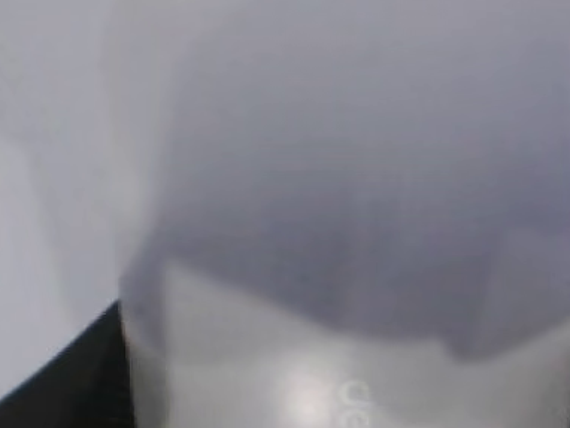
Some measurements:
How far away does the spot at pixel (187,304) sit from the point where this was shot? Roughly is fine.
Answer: about 10 cm
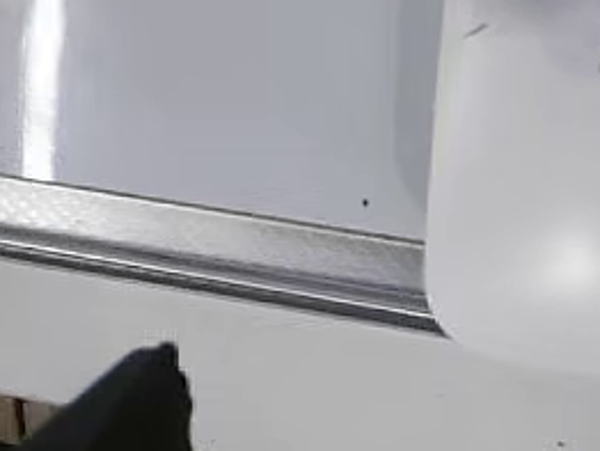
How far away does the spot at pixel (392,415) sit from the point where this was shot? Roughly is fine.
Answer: about 25 cm
